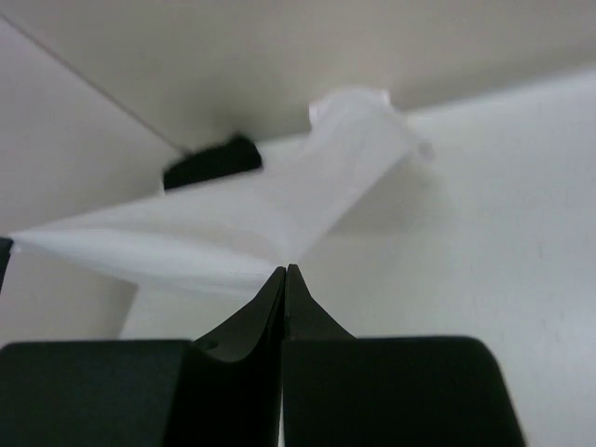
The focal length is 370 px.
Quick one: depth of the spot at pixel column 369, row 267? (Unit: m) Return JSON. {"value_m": 0.527}
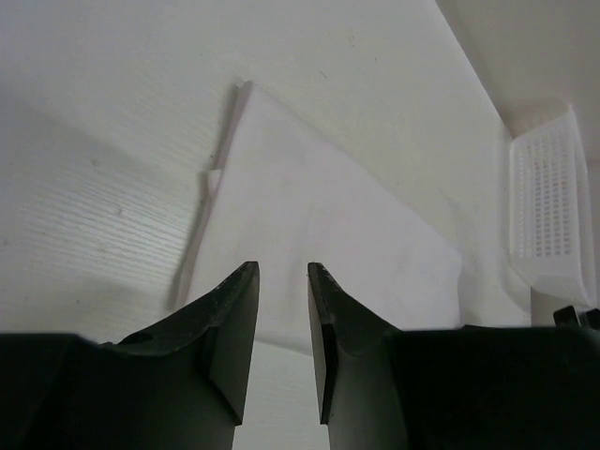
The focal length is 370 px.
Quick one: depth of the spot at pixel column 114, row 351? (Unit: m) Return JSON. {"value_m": 0.041}
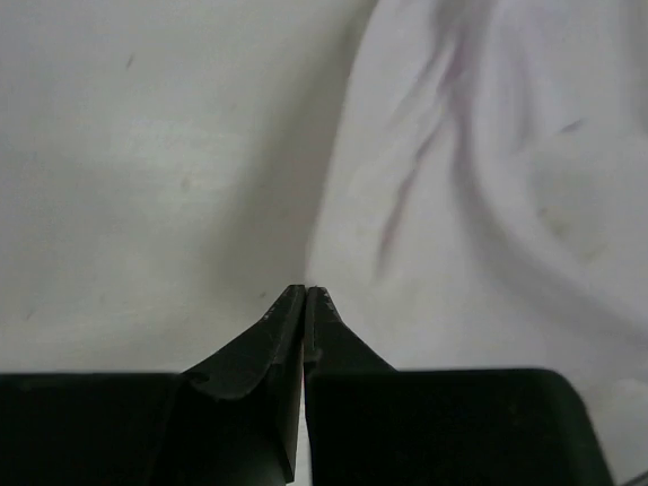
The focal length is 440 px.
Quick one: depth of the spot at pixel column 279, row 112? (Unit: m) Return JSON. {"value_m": 0.264}
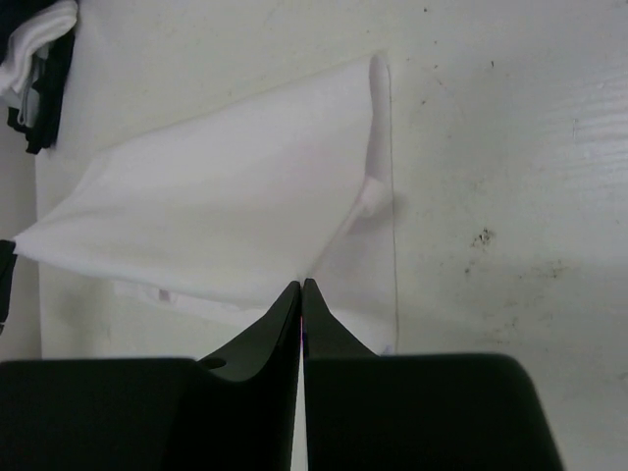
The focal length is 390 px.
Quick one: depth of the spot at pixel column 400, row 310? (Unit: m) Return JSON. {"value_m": 0.209}
